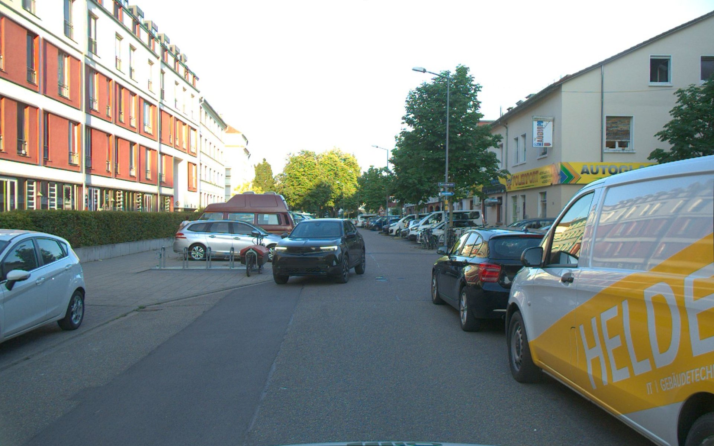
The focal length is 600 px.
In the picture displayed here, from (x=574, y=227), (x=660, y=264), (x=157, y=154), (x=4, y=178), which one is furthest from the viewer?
(x=157, y=154)

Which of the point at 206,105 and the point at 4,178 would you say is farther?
the point at 206,105

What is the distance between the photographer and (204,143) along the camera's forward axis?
2690 inches

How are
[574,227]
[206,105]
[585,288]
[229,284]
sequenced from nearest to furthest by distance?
[585,288], [574,227], [229,284], [206,105]

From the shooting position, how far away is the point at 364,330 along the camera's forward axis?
855 centimetres

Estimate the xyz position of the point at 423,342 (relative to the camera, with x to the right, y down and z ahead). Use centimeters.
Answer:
(77, 150, 767)

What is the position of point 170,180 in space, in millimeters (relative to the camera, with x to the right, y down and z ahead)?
(-17269, -3344, 53763)

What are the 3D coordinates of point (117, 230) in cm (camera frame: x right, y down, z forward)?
(-942, 43, 2303)

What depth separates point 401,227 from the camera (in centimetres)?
5335

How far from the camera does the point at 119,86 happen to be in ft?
137

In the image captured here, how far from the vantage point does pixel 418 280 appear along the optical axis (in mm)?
15040

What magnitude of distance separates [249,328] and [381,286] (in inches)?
217

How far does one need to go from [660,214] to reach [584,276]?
0.97 m

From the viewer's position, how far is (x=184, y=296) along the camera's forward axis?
42.4 feet

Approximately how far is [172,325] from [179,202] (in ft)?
169

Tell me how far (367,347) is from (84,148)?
3327cm

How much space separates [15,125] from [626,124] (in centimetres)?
2979

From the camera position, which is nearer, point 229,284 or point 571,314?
point 571,314

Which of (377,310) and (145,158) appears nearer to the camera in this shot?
(377,310)

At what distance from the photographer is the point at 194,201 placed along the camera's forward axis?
206ft

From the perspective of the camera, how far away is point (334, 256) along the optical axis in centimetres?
1426

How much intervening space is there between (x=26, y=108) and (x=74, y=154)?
5.99 m

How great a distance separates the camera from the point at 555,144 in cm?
3083
